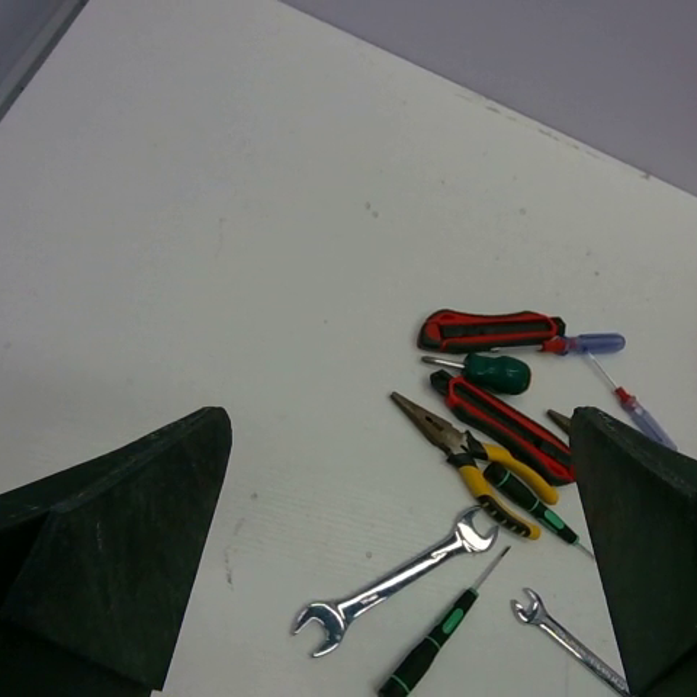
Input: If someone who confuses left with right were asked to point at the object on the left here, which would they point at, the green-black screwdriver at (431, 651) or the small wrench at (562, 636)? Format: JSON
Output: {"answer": "the small wrench"}
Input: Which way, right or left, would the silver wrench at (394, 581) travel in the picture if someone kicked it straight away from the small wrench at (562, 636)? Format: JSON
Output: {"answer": "left"}
